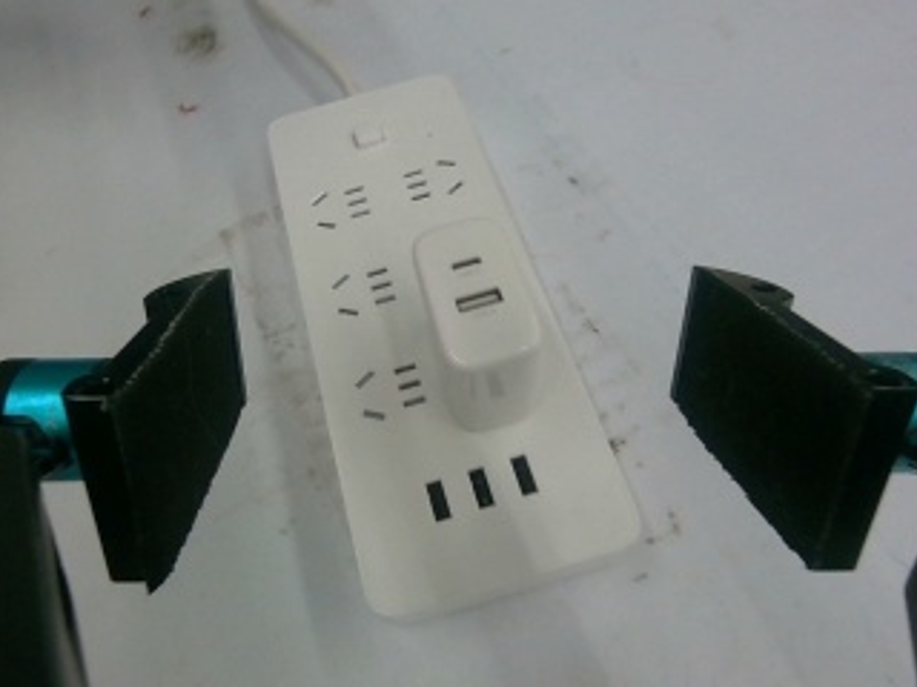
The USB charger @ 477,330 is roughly 3 centimetres across.
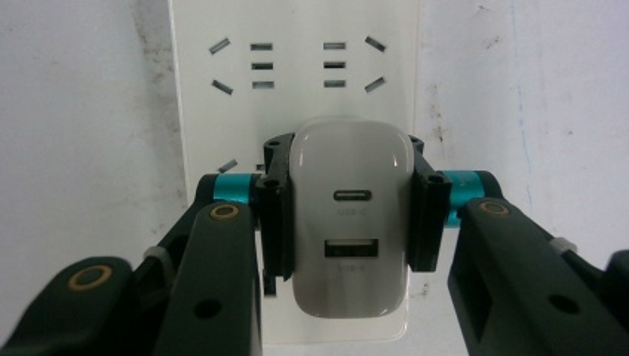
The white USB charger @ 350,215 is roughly 3 centimetres across.
